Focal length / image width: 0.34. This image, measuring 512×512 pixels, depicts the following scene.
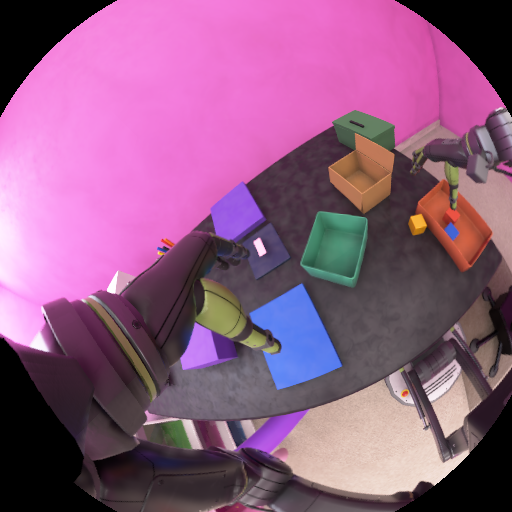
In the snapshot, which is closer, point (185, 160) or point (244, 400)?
point (244, 400)

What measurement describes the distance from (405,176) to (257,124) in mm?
773

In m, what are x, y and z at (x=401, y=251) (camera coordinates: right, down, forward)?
(0.372, -0.012, 0.340)

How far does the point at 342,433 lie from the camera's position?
63.2 cm

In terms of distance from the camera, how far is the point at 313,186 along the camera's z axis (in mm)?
568

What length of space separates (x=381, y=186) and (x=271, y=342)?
47.1 cm

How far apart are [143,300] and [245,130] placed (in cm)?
100.9

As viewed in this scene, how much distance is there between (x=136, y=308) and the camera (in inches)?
2.43

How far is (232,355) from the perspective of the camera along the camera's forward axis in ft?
1.527

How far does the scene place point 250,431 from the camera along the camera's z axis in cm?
91.2

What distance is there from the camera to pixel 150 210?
0.961 meters

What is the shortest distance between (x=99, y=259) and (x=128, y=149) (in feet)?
3.136

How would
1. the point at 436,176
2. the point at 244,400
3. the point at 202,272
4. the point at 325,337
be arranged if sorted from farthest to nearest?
the point at 436,176 > the point at 244,400 > the point at 325,337 > the point at 202,272

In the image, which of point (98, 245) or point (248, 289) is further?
point (98, 245)

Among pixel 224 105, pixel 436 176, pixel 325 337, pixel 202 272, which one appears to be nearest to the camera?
pixel 202 272

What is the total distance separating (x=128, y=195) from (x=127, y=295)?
1.100m

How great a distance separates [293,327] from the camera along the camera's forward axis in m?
0.415

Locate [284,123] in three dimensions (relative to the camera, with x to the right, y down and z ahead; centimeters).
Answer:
(16.5, -76.5, 80.3)

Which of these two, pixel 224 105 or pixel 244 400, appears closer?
pixel 244 400

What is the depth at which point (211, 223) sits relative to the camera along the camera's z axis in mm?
812

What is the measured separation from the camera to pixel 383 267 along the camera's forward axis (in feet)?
1.174

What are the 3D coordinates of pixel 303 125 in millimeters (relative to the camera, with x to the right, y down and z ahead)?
(289, -793, 834)

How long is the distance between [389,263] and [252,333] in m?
0.409
